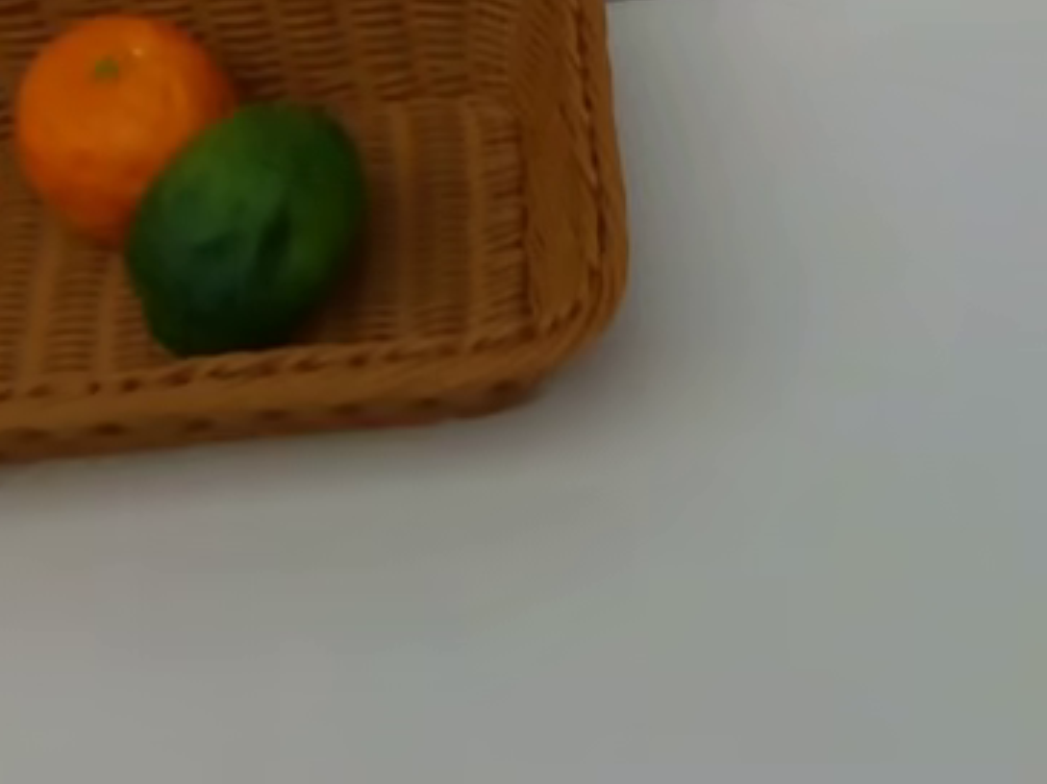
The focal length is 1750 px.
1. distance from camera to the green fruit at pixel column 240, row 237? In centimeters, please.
53.0cm
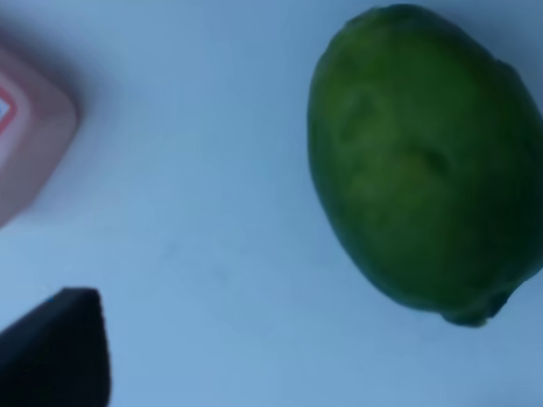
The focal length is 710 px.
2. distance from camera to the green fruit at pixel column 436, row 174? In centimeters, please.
16.7cm
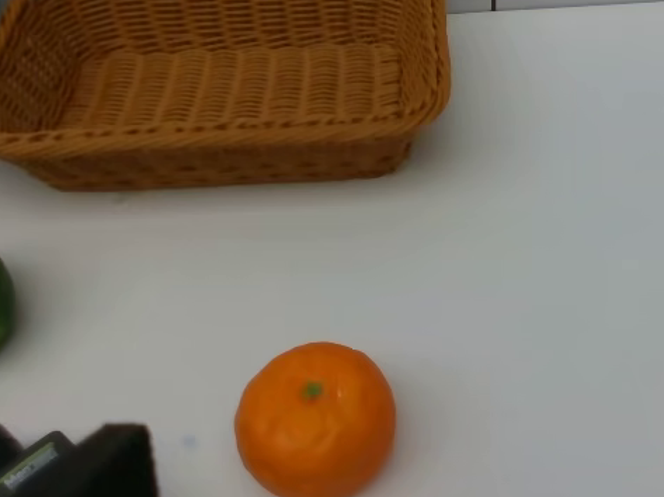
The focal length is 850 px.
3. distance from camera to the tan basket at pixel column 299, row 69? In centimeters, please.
63.0cm
